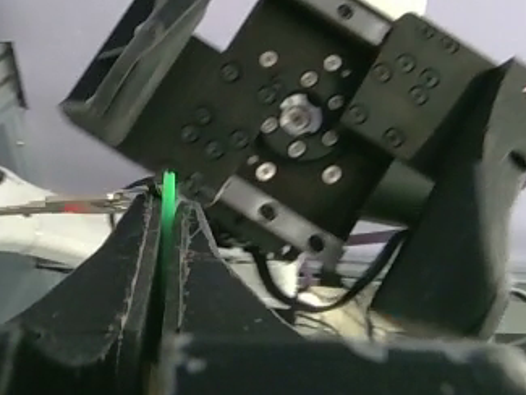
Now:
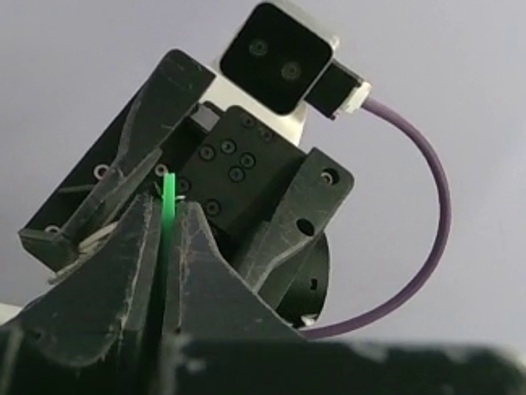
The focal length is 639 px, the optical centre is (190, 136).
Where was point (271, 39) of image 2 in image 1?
moved
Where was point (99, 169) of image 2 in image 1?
moved
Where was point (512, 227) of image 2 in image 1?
out of view
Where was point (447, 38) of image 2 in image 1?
out of view
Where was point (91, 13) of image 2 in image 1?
out of view
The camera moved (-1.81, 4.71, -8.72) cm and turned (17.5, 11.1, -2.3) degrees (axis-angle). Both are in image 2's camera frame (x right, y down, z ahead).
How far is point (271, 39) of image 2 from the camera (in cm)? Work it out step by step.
In image 1: it moved, so can't triangulate
Depth by eye ≈ 28.7 cm
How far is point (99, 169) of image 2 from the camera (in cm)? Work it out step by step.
In image 1: it moved, so can't triangulate
Depth by eye ≈ 24.6 cm
